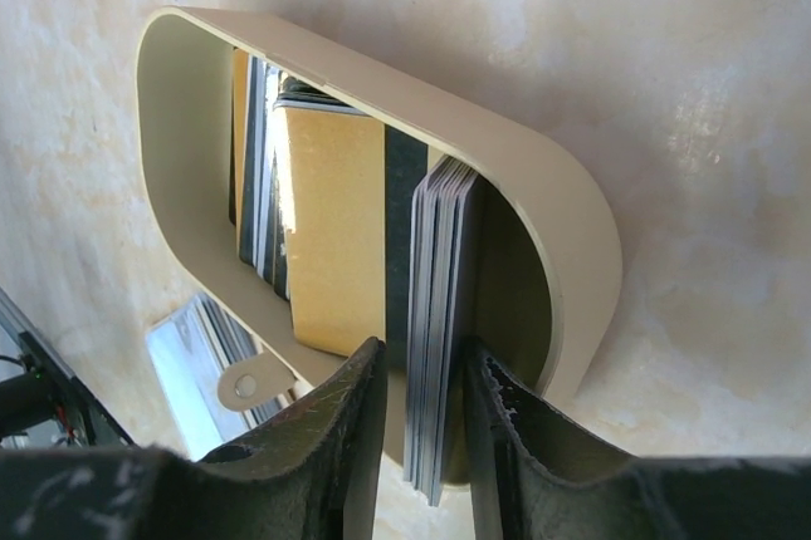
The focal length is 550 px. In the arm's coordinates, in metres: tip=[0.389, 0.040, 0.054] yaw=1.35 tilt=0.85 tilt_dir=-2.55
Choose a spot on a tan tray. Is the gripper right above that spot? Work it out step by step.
Tan tray: at (547, 187)
Where the gripper would land: (502, 305)
Gap right in the image ≈ 0.029 m
Gap up in the image ≈ 0.046 m
Image right, in the arm's axes = (cos(yaw), sin(yaw)) = (cos(1.35), sin(1.35)) = (0.219, 0.976)
Image up, in the arm's axes = (-sin(yaw), cos(yaw)) = (-0.976, 0.219)
Move = gap right · image right + gap up · image up = 0.029 · (0.219, 0.976) + 0.046 · (-0.976, 0.219) = (-0.039, 0.038) m
New position = tip + move = (0.389, 0.040) + (-0.039, 0.038) = (0.350, 0.078) m
Distance to move = √((-0.039)² + 0.038²) = 0.054 m
Lined up (within 0.02 m)? 0.054 ≥ 0.02, so no
